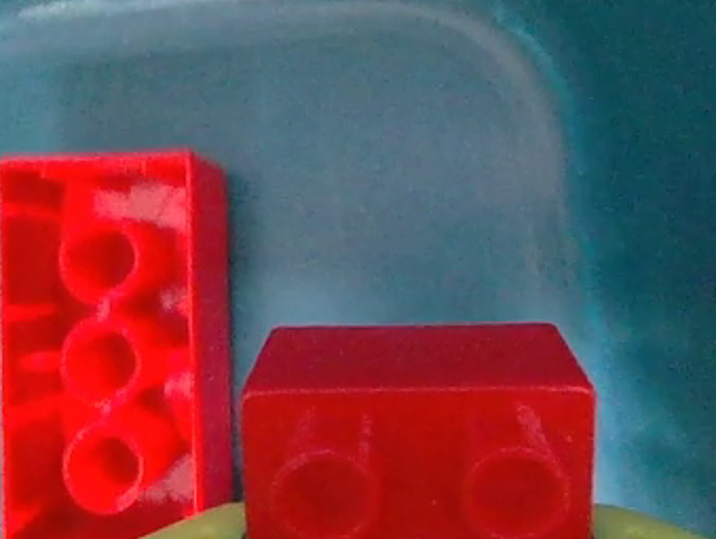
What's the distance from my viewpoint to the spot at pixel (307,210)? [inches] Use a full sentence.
The estimated depth of the spot at pixel (307,210) from the camera is 5.9 inches.
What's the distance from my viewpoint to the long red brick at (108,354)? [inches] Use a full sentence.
The estimated depth of the long red brick at (108,354) from the camera is 5.2 inches.
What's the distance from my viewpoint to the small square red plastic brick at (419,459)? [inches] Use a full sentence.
The estimated depth of the small square red plastic brick at (419,459) from the camera is 2.8 inches.
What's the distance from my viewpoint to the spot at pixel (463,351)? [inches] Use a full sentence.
The estimated depth of the spot at pixel (463,351) from the camera is 3.1 inches.
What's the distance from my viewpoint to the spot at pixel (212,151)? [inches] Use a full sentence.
The estimated depth of the spot at pixel (212,151) from the camera is 5.9 inches.
